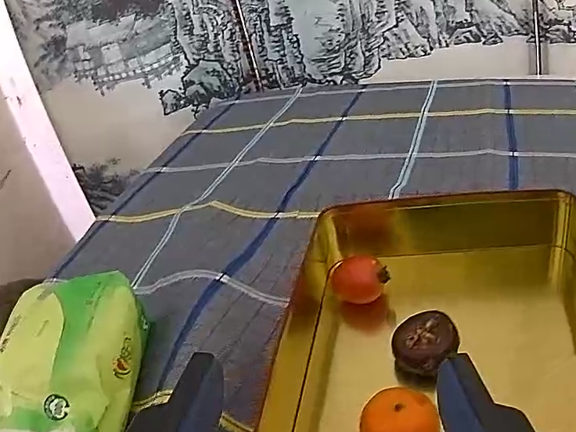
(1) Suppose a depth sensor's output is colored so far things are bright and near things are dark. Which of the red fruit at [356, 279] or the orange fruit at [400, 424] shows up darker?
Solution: the orange fruit
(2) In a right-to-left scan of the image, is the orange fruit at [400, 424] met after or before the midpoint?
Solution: before
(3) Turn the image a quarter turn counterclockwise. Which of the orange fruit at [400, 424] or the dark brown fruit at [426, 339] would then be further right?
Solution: the orange fruit
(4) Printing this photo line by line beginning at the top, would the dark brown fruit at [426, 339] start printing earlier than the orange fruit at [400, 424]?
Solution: yes
